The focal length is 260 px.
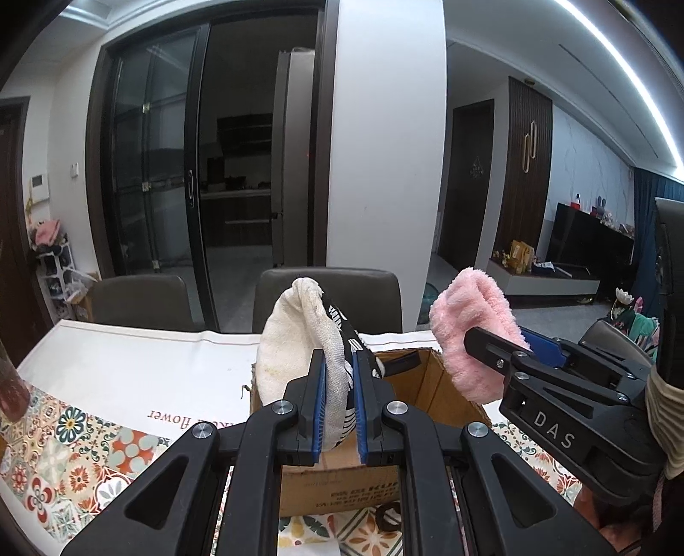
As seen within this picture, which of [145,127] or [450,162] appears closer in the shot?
[145,127]

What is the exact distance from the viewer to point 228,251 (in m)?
3.124

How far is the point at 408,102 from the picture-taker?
104.0cm

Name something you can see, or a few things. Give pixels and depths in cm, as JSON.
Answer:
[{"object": "table", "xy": [128, 376], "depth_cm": 40.1}]

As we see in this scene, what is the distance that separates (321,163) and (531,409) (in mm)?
1291

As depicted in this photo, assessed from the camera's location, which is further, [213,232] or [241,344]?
[213,232]

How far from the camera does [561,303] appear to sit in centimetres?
227.5

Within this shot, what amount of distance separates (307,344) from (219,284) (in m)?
2.482

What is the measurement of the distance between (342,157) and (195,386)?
3.767ft

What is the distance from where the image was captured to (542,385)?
0.076 meters

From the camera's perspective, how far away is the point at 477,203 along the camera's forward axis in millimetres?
2553

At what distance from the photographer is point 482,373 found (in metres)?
0.145

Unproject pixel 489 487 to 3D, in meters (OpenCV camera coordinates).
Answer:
(0.035, 0.046, 0.041)

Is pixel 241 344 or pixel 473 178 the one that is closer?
pixel 241 344

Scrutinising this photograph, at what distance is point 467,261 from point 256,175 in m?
2.853

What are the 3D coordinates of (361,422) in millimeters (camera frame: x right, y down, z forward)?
(7, 40, 73)

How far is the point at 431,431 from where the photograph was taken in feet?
0.212

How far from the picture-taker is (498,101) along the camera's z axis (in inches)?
69.57
